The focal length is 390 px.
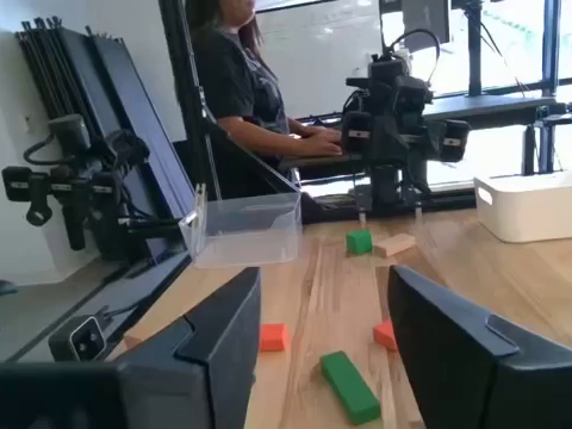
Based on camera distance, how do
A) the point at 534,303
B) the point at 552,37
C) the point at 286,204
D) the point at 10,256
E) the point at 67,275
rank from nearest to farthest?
the point at 534,303, the point at 286,204, the point at 10,256, the point at 67,275, the point at 552,37

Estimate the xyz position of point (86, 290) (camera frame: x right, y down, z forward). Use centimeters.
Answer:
(-141.0, 53.6, 276.1)

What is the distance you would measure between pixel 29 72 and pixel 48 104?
0.23m

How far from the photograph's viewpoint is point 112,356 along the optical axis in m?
0.45

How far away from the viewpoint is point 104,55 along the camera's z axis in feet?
9.01

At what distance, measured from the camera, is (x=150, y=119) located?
123.70 inches

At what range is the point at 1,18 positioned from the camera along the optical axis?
2.40 metres

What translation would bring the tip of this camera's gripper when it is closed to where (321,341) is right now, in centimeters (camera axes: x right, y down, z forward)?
(2.6, 11.8, 31.0)

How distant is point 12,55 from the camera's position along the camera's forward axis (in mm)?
2436

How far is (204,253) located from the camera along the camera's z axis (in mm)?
644

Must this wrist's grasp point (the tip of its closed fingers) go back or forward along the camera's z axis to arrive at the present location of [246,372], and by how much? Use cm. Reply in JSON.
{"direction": "back", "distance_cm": 2.3}

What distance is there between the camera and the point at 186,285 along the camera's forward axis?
60.6 centimetres

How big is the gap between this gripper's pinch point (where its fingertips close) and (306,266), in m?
0.50

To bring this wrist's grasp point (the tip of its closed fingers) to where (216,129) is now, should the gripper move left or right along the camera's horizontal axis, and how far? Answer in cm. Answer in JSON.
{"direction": "left", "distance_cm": 14.9}

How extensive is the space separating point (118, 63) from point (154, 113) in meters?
0.46

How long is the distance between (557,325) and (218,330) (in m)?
0.43

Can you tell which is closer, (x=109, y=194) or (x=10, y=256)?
(x=109, y=194)

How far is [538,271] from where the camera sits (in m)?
0.49

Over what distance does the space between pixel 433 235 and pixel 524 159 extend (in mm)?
2327

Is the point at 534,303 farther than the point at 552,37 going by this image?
No

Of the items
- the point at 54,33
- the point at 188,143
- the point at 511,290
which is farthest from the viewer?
the point at 54,33

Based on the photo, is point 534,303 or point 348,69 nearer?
point 534,303

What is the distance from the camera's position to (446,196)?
783mm

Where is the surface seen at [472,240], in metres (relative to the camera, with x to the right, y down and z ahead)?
(0.293, 0.040, 0.604)

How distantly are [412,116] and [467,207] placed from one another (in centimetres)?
26.5

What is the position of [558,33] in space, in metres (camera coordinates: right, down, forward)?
(2.394, -1.587, 3.337)

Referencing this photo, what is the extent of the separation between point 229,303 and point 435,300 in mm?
43
